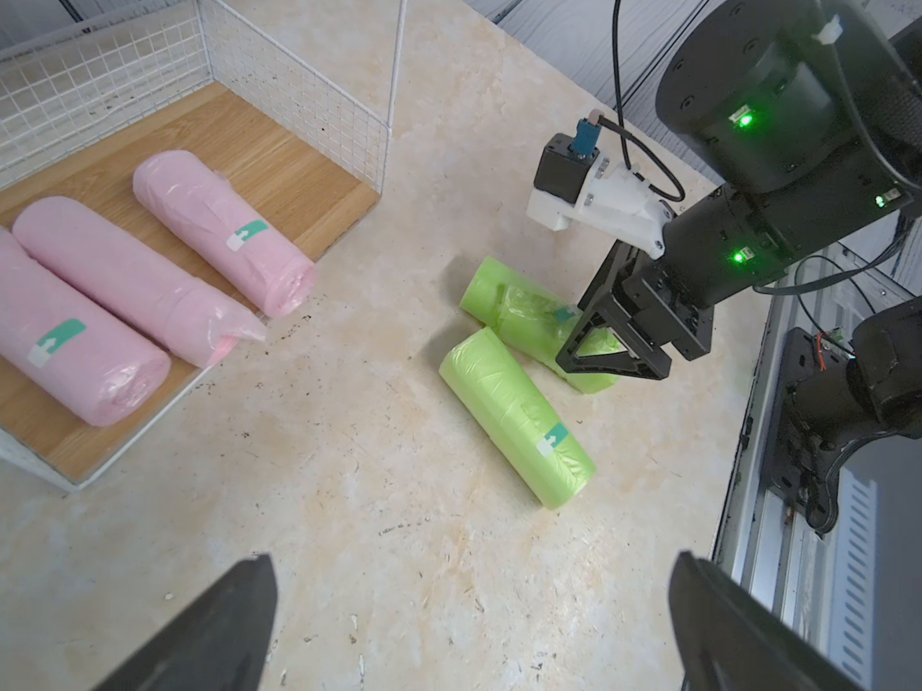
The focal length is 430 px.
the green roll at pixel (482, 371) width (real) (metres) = 0.046
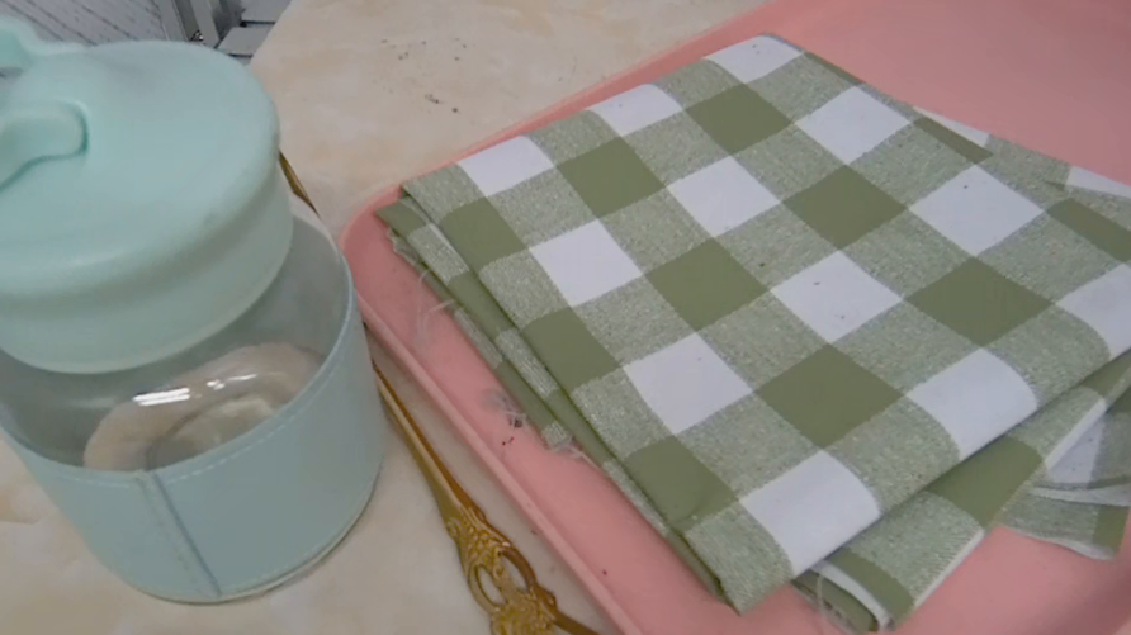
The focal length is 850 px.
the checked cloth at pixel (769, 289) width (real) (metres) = 0.158
